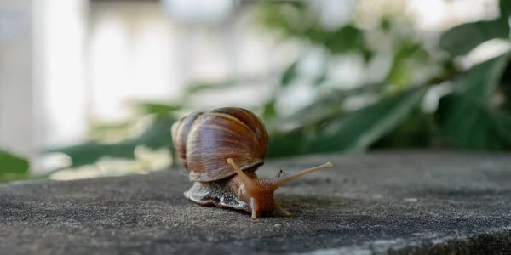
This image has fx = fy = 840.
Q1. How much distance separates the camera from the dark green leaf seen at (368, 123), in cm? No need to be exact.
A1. 58 cm

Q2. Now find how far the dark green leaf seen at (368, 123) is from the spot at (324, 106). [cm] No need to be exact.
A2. 8 cm

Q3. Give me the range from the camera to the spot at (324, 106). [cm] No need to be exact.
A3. 65 cm

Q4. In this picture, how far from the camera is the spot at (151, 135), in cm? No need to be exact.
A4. 55 cm

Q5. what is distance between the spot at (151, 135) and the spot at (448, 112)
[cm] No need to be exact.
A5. 21 cm

